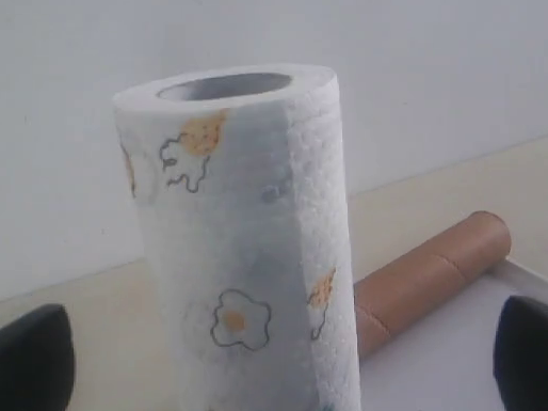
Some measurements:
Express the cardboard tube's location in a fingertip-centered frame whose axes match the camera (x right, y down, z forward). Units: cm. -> (10.8, 1.8, 31.3)
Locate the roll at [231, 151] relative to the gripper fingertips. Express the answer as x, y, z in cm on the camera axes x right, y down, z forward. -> (-1.8, -5.3, 3.9)
